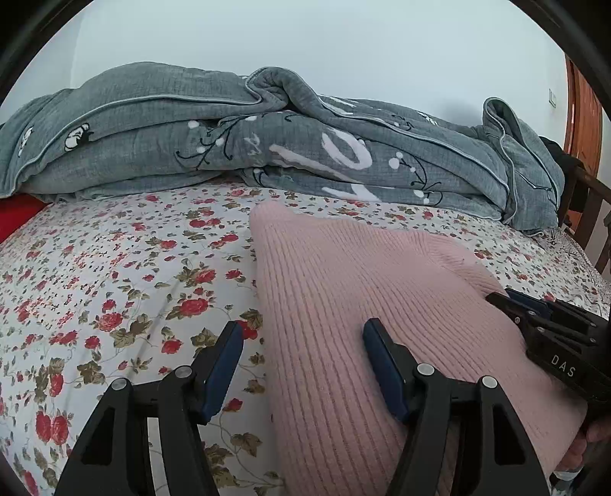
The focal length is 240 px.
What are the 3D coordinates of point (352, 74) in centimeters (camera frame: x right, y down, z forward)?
(15.4, -57.9, 52.8)

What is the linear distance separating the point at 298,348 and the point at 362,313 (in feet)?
0.14

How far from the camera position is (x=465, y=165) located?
36.6 cm

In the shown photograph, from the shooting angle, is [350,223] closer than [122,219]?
Yes

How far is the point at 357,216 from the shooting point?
0.34 m

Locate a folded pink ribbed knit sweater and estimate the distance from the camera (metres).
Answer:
(363, 305), 0.127 metres

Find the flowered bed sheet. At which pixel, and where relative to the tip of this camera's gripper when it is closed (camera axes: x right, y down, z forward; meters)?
[115, 286], offset (-0.169, -0.016, 0.032)

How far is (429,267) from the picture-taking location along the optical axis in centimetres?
16.7

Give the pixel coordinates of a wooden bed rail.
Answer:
[591,200]

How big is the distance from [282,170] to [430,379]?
0.39m

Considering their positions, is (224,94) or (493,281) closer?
(493,281)

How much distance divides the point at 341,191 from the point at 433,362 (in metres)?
0.34

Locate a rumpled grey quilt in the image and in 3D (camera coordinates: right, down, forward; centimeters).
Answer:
[267,145], at (-5.4, -19.2, 33.9)

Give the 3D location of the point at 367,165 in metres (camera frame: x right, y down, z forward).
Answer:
(0.114, -0.172, 0.369)

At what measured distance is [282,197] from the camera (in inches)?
14.45

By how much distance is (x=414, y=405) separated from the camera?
62mm

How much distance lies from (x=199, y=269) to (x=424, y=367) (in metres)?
0.20

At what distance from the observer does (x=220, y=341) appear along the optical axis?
9.3cm

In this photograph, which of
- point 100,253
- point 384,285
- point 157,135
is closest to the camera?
point 384,285

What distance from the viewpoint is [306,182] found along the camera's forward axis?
1.259ft

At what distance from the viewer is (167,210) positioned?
0.31 meters
